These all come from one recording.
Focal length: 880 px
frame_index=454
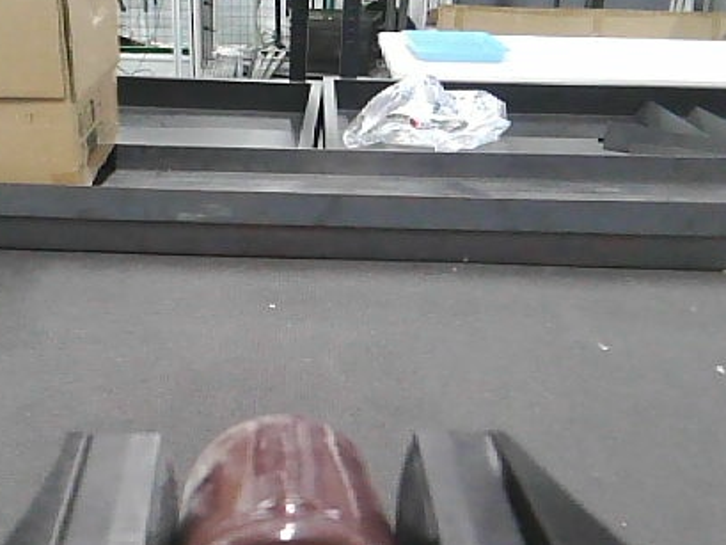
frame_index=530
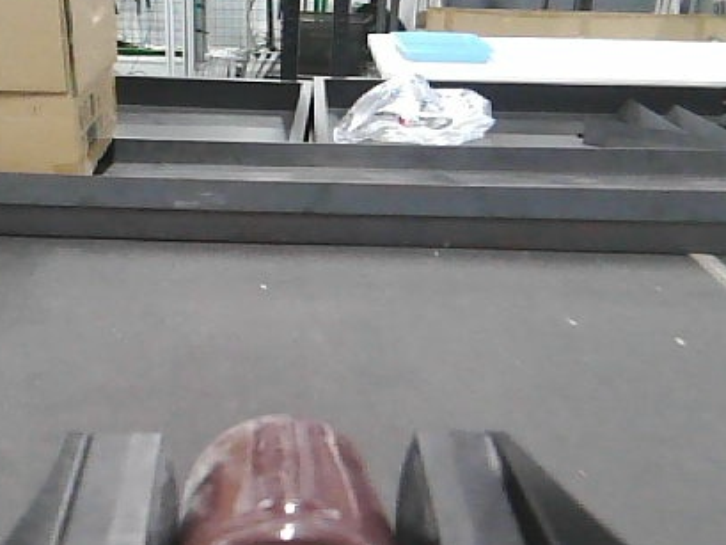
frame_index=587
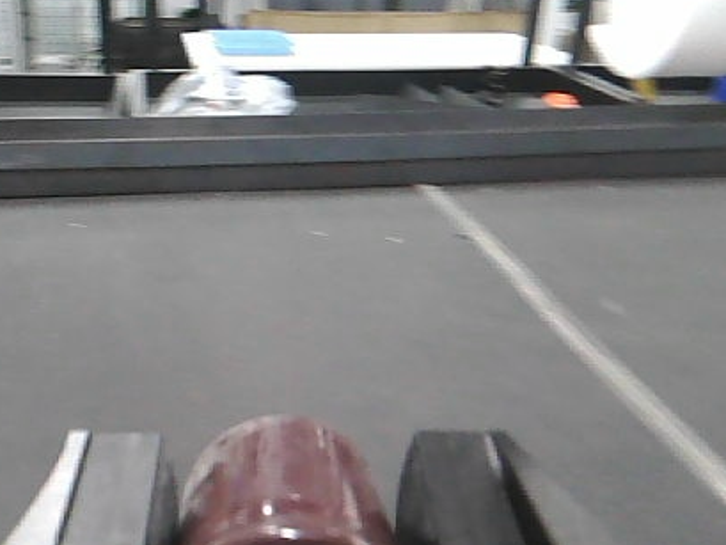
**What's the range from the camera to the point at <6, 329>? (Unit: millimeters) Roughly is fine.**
about 799 millimetres

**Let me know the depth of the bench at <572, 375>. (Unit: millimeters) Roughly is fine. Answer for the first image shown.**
about 746 millimetres

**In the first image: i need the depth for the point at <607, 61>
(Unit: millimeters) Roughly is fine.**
about 2079 millimetres

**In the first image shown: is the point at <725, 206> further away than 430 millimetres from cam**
yes

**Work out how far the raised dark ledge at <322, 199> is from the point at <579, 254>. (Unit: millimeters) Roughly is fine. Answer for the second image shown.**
about 286 millimetres

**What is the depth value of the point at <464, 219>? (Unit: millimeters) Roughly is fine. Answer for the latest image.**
about 1122 millimetres

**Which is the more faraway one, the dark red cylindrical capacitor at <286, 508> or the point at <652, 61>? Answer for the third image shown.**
the point at <652, 61>

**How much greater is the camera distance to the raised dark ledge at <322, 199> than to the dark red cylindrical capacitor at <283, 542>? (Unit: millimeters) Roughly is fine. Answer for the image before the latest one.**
about 861 millimetres

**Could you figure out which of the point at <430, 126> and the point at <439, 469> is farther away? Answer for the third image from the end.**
the point at <430, 126>

